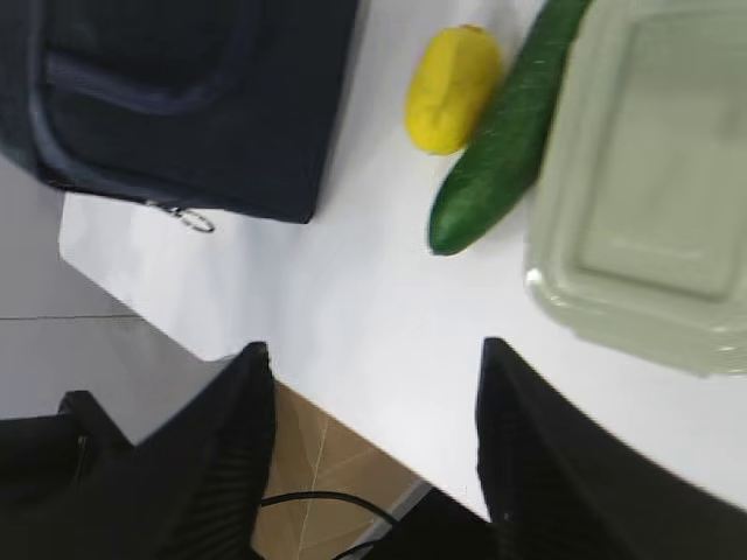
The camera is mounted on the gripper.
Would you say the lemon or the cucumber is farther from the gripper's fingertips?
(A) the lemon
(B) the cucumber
(A) the lemon
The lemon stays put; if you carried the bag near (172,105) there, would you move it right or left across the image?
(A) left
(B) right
(B) right
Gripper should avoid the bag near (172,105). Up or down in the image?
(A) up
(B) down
(B) down
